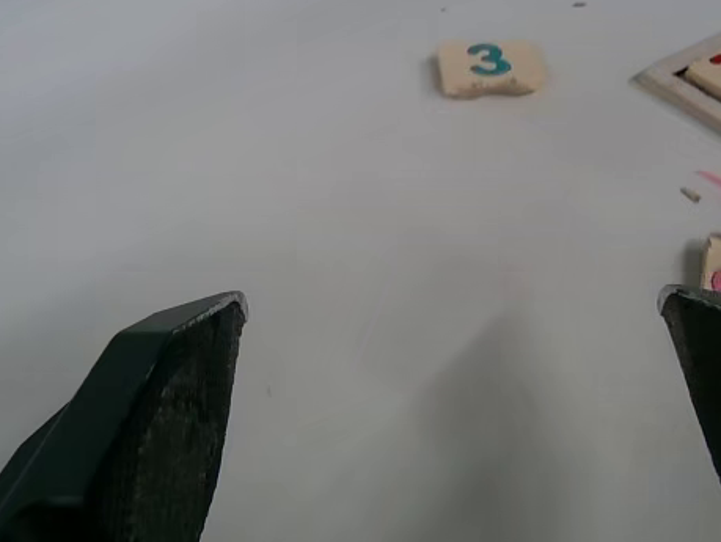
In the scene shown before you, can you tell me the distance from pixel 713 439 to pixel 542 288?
0.07m

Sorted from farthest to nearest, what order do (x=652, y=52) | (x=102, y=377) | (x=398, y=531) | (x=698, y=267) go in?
1. (x=652, y=52)
2. (x=698, y=267)
3. (x=398, y=531)
4. (x=102, y=377)

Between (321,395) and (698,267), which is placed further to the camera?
(698,267)

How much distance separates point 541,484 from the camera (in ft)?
0.40

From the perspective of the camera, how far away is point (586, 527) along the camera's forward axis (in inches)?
4.60

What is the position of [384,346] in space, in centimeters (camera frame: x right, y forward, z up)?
(0.6, 14.6, -1.7)

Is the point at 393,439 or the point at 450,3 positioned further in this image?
the point at 450,3

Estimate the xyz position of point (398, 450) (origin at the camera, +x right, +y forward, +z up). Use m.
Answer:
(0.008, 0.129, -0.037)

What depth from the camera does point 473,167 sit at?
0.609ft

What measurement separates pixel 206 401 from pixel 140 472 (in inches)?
0.82

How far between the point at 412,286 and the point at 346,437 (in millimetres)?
43

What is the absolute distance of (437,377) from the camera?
5.51 inches

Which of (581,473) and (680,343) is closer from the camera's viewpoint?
(680,343)

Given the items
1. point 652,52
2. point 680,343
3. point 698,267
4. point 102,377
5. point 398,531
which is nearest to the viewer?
point 102,377

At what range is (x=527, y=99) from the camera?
0.680 feet

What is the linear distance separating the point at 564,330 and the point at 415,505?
5.5 centimetres

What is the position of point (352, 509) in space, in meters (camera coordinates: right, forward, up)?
(-0.001, 0.122, -0.046)

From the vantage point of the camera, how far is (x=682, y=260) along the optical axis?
0.16 m

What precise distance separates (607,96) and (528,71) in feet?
0.09

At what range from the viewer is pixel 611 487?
0.398ft

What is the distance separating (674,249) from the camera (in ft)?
0.53

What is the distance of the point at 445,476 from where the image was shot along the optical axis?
0.411 feet

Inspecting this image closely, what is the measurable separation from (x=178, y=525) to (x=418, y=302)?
0.293 feet
